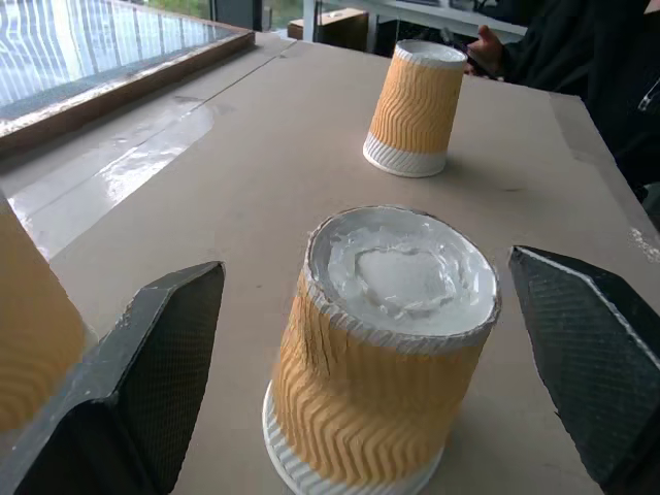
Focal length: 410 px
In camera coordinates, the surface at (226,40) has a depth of 502 mm.
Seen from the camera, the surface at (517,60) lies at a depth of 886 mm.
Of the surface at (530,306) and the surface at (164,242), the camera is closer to the surface at (530,306).
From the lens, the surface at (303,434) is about 123 mm away.
